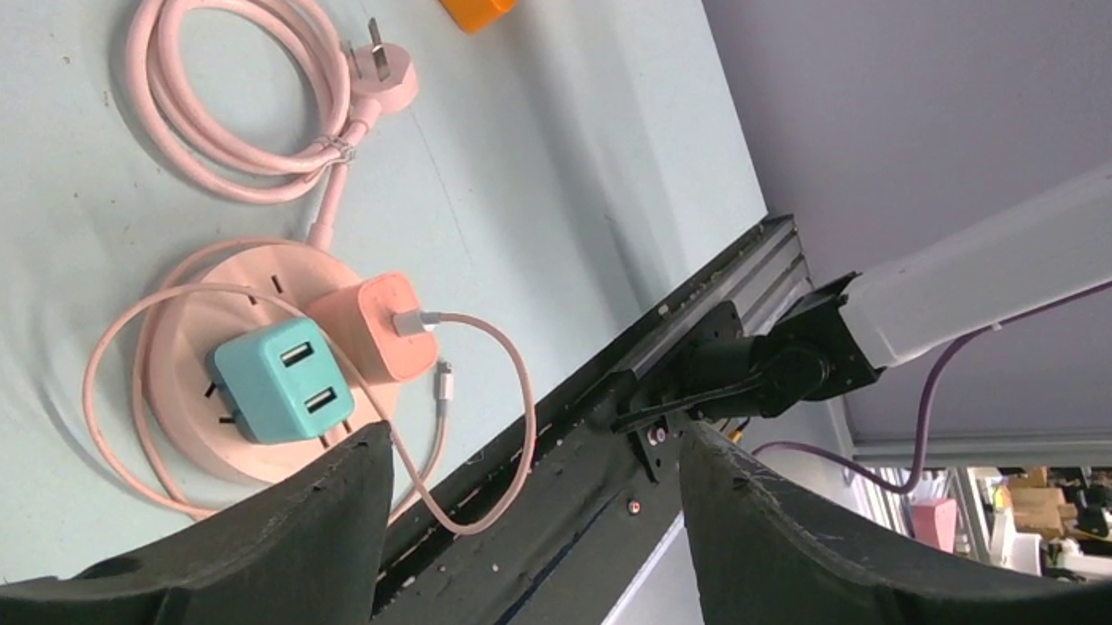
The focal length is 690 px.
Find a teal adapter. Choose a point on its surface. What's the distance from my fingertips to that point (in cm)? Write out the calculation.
Where the fingertips would meet: pixel (535, 440), depth ≈ 14.9 cm
Teal adapter: pixel (272, 368), depth ≈ 23.1 cm
Forward = object depth - fingertip depth = 23.1 - 14.9 = 8.2 cm
Right of the fingertips ≈ -8.9 cm
Down from the fingertips ≈ -1.4 cm
Distance = sqrt(forward^2 + right^2 + down^2) = sqrt(8.2^2 + (-8.9)^2 + (-1.4)^2) = 12.2 cm
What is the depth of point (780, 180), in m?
0.761
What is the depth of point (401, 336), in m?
0.272
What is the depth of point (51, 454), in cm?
24.2
